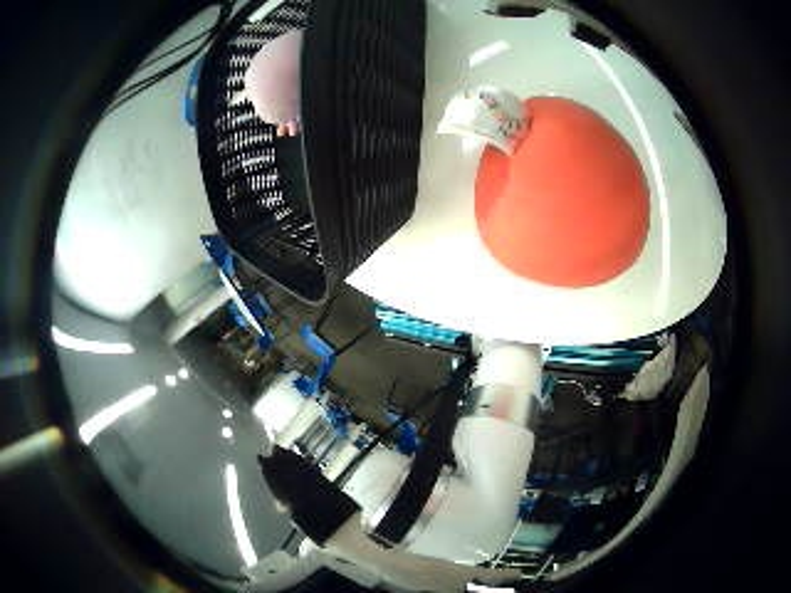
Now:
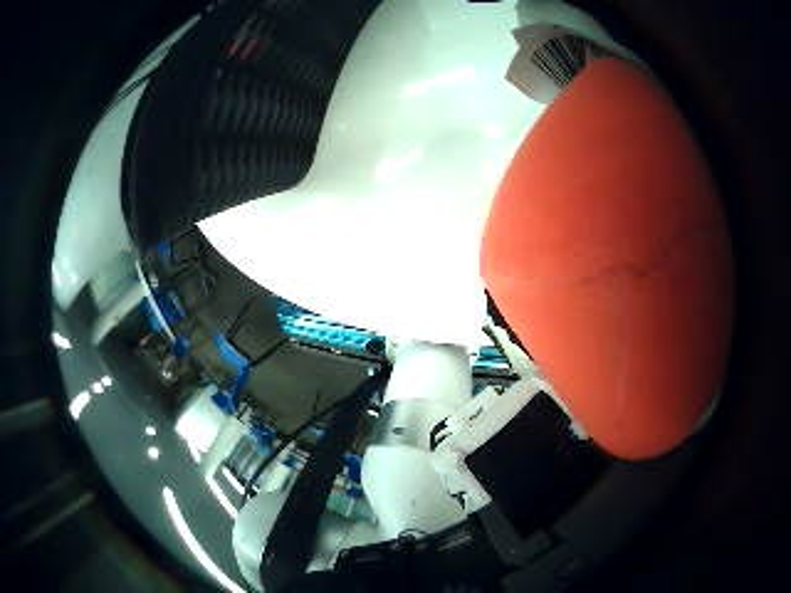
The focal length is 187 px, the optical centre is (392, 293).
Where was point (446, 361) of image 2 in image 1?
[525, 356]
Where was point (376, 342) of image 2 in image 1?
[464, 338]
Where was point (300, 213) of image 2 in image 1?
[406, 244]
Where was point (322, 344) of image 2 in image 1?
[412, 338]
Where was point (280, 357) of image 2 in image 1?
[361, 346]
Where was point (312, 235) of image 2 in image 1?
[418, 261]
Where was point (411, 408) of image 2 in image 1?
[496, 392]
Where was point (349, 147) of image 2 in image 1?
[445, 194]
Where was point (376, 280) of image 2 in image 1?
[471, 293]
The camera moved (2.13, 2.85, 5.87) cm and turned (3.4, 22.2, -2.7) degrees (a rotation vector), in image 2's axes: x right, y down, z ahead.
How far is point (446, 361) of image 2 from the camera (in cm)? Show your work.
In image 1: (525, 356)
Lens distortion: too large to triangulate
Depth by eye ~ 18.4 cm
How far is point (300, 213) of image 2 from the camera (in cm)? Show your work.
In image 1: (406, 244)
Lens distortion: too large to triangulate
Depth by eye ~ 15.8 cm
